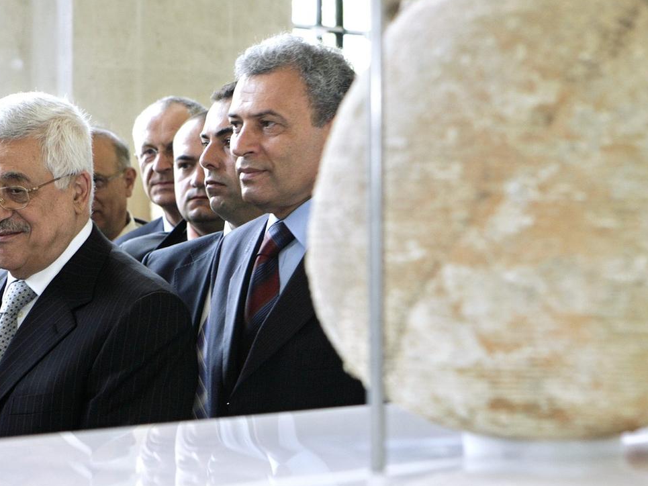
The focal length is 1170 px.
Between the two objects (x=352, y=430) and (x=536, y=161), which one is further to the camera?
(x=352, y=430)

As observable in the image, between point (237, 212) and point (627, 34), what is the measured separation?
14.3 ft

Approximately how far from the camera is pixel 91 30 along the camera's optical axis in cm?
1087

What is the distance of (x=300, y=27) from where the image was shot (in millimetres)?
14322

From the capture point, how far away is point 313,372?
4034mm

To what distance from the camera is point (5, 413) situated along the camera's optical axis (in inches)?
152

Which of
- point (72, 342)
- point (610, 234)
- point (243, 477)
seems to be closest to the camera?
point (610, 234)

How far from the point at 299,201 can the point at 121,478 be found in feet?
9.66

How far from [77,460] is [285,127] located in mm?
2970

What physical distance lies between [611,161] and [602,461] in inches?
19.5

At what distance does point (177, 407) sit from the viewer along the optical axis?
12.7 ft

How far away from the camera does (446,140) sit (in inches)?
58.8

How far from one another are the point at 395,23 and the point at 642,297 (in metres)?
0.55

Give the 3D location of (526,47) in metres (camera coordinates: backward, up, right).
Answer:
(-1.50, 0.25, 0.26)

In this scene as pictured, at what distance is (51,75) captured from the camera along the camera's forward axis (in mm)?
10820

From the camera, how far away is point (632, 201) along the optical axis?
1448mm

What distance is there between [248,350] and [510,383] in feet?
8.97

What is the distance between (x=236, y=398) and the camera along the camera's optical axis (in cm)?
405

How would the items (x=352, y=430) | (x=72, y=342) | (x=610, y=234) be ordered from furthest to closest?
1. (x=72, y=342)
2. (x=352, y=430)
3. (x=610, y=234)

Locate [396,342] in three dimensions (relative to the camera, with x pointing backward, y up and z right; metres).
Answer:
(-1.58, -0.13, 0.10)

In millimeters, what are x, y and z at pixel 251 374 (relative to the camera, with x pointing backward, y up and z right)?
(-4040, -453, -250)

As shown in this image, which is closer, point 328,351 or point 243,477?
point 243,477
